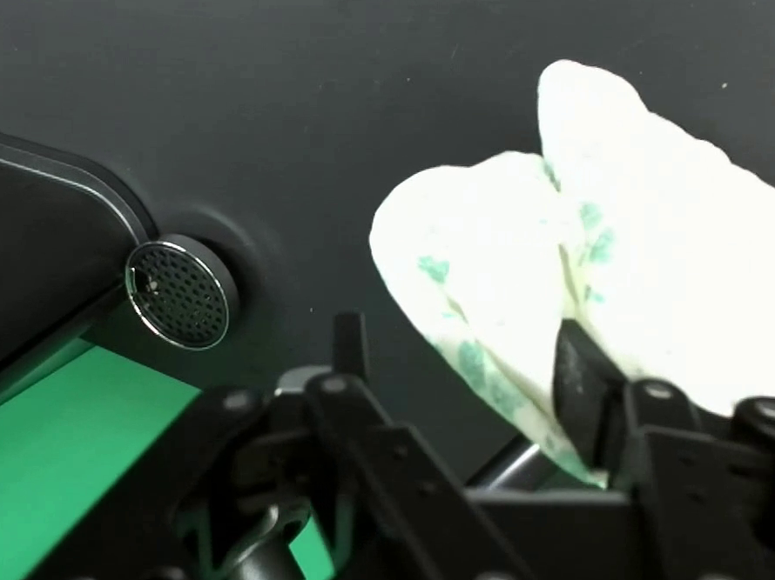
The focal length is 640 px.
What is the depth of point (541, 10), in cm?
31.1
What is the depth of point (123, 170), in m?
0.472
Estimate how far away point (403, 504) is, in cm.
8.5
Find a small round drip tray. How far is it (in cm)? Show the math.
Pixel: (181, 292)
Edges: (140, 245), (224, 337)
Apparent span = √((224 - 140)² + (337 - 245)²) = 125 px
Real span ≈ 8.9 cm
Depth = focal length × real span / apparent span = 640 × 8.9 / 125 = 45.6 cm
